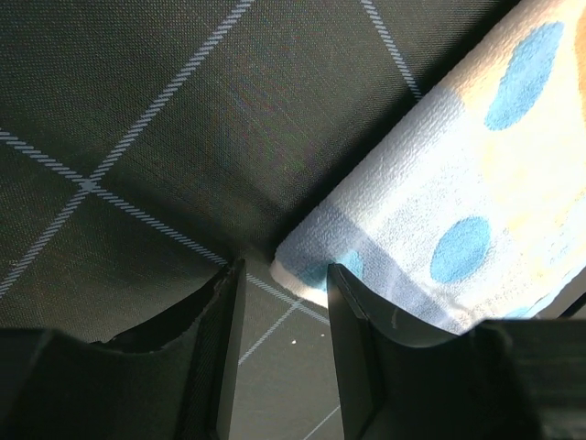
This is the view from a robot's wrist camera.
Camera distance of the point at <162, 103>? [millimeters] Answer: It's roughly 109 millimeters from the lens.
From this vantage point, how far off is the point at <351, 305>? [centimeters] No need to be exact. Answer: The point at <351, 305> sits about 9 centimeters away.
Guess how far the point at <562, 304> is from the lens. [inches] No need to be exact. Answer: Depth: 13 inches.
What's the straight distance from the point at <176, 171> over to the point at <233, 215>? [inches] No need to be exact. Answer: Looks like 1 inch.
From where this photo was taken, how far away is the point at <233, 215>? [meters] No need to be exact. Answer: Its depth is about 0.14 meters.
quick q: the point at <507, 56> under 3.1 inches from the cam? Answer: no
